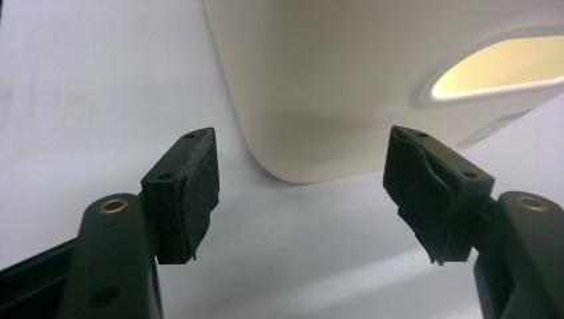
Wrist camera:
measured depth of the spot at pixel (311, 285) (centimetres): 15
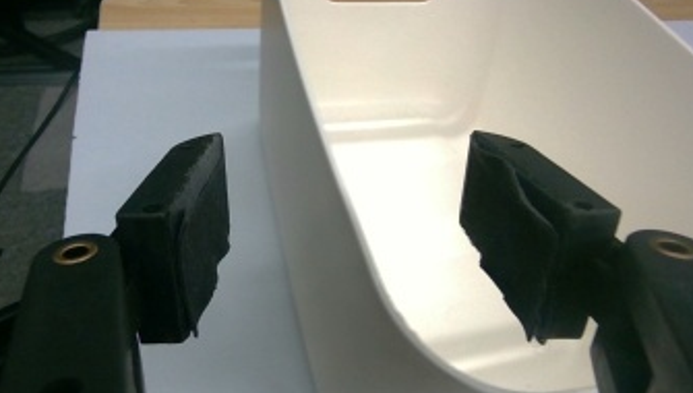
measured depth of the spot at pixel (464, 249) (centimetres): 30
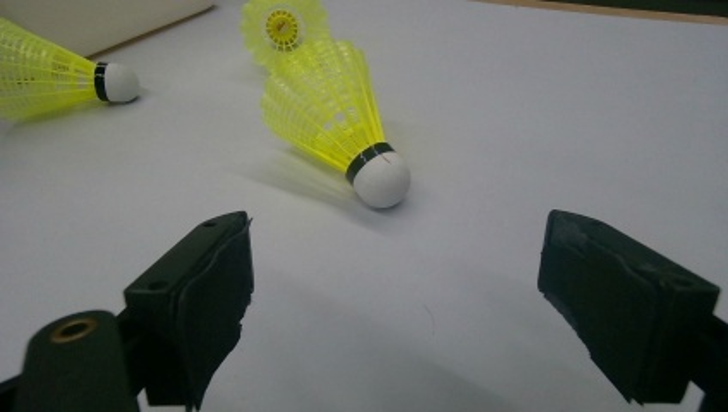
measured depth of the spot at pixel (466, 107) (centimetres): 24
